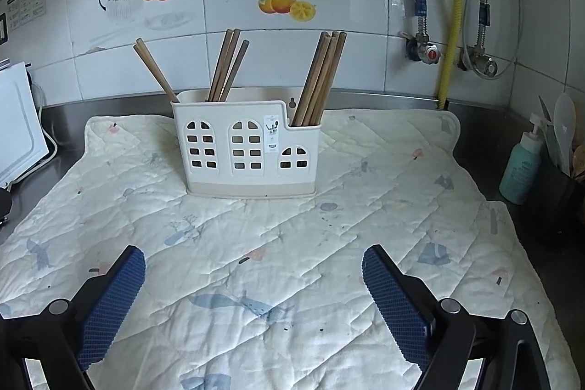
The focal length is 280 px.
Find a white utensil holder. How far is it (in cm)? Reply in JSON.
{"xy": [241, 149], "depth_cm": 36.7}
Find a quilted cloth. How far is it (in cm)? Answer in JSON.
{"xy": [253, 341], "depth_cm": 21.5}
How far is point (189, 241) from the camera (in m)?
0.330
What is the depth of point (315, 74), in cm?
28.6
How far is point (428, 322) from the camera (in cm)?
6.1
